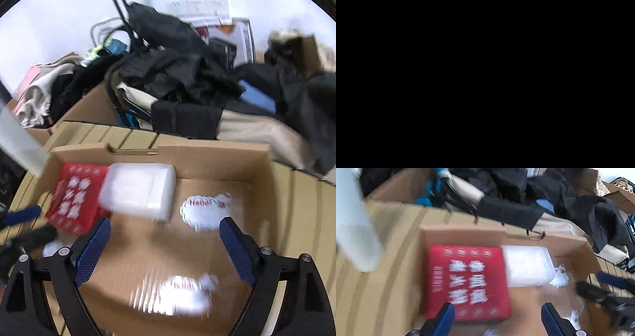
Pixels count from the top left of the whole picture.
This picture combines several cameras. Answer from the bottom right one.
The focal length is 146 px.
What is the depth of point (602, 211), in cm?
30.5
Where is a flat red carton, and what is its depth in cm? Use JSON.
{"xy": [468, 283], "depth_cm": 18.4}
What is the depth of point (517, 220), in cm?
36.4
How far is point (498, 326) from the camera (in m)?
0.199
